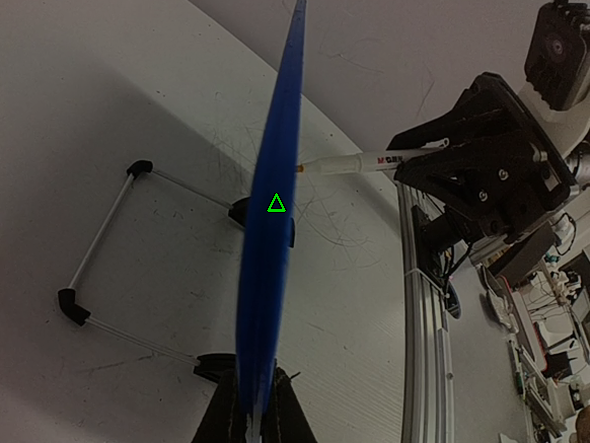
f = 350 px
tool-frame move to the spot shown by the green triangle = right: 0.2 cm, up: 6.7 cm, back: 1.9 cm
